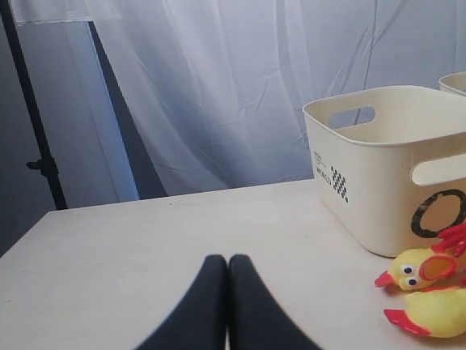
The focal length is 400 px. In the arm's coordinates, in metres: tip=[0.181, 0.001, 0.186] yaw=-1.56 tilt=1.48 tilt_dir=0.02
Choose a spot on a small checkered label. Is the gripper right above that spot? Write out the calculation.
Small checkered label: pixel (337, 180)
Spot straight below the gripper: below the picture
Gap right in the picture ~ 0.118 m
Gap up in the picture ~ 0.343 m
Picture right, in the arm's axes = (cos(yaw), sin(yaw)) = (cos(-1.56), sin(-1.56)) = (0.011, -1.000)
Picture up, in the arm's axes = (-sin(yaw), cos(yaw)) = (1.000, 0.011)
Move = gap right * picture right + gap up * picture up = 0.118 * (0.011, -1.000) + 0.343 * (1.000, 0.011) = (0.344, -0.114) m
New position = tip + move = (0.181, 0.001) + (0.344, -0.114) = (0.525, -0.113) m
Distance to move = sqrt(0.344**2 + (-0.114)**2) = 0.362 m
Lined up (within 0.02 m)? 0.362 >= 0.02, so no
